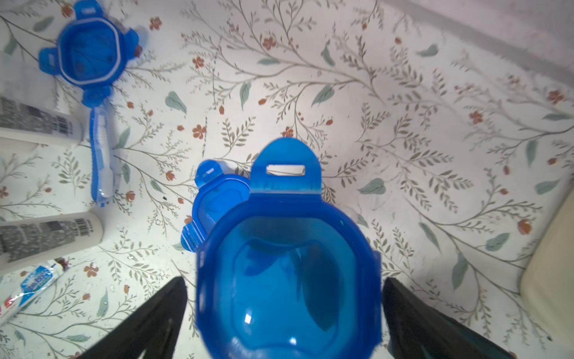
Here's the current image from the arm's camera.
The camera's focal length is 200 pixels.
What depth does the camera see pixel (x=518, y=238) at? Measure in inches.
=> Approximately 9.0 in.
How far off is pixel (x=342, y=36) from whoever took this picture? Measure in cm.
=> Somewhere near 24.7 cm.
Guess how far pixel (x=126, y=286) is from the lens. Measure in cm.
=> I'd say 23.9 cm.
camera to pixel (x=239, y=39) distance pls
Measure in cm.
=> Close to 25.1 cm.
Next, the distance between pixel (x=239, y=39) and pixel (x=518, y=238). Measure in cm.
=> Around 39.6 cm, point to point.
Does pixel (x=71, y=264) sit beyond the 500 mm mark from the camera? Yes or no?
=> No.
